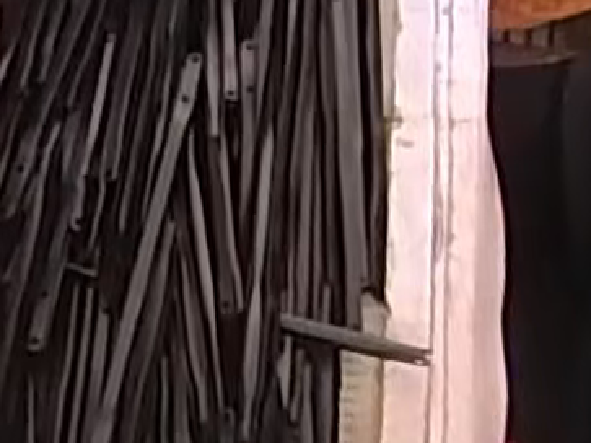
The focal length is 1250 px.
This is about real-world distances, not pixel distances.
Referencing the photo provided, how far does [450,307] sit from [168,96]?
0.08 metres

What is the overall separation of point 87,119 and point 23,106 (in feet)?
0.05

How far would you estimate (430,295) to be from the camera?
0.28 meters

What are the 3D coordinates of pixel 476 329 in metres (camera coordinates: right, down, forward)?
(0.039, 0.024, 0.282)

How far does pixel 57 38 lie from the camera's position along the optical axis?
0.30 metres

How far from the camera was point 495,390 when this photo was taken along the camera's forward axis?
280 millimetres

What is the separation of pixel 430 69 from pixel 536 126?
21.2cm

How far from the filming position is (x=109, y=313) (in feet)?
0.88

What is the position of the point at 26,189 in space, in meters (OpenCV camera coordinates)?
(-0.061, -0.007, 0.280)

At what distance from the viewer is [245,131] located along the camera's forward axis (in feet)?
0.96

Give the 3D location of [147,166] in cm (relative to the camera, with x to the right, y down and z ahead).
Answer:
(-3.4, -1.2, 28.2)

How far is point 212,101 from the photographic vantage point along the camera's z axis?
0.29 meters

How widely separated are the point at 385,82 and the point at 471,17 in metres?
0.03

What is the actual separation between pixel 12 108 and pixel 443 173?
10.1 cm

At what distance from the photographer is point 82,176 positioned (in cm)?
28.3

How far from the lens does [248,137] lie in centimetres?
29.1

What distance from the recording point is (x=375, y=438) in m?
0.27

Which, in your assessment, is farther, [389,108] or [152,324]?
[389,108]

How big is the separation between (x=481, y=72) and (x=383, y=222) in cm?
4.7

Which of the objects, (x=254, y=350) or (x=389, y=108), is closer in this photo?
(x=254, y=350)
